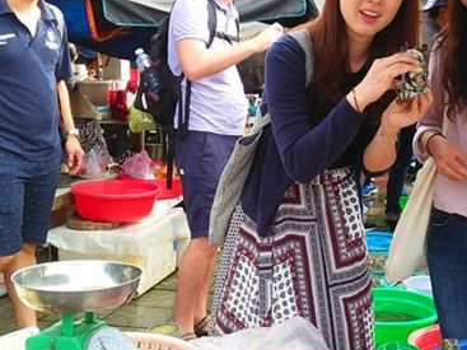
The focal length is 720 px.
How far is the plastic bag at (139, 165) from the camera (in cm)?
624.2
